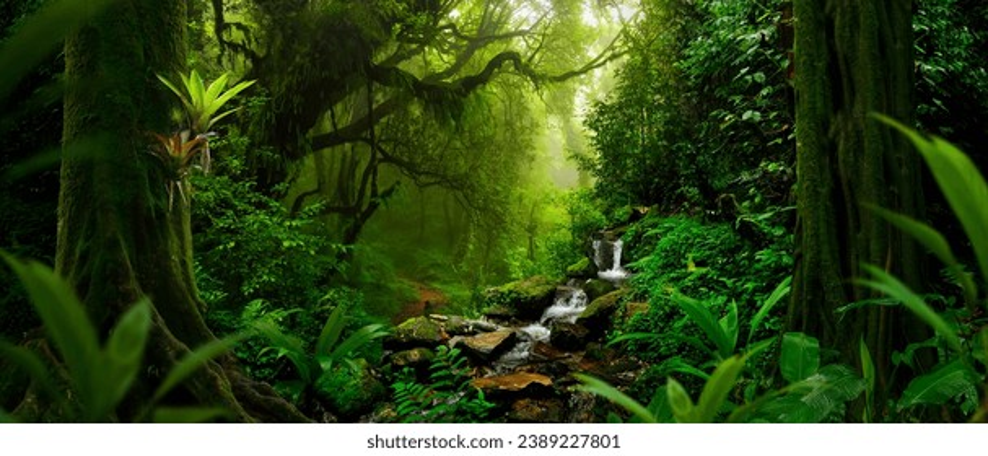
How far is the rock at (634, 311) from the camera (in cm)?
518.8
